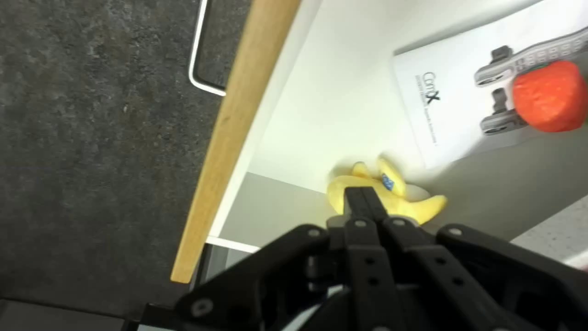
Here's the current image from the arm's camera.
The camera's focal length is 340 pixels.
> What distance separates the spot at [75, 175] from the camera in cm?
The camera is separated from the spot at [75, 175] by 150 cm.
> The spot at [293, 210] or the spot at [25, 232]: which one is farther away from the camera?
Of the pair the spot at [293, 210] and the spot at [25, 232], the one farther out is the spot at [25, 232].
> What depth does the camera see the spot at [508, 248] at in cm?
In this image, the depth of the spot at [508, 248] is roughly 11 cm.
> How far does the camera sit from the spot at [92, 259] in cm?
The camera sees the spot at [92, 259] at a depth of 199 cm.
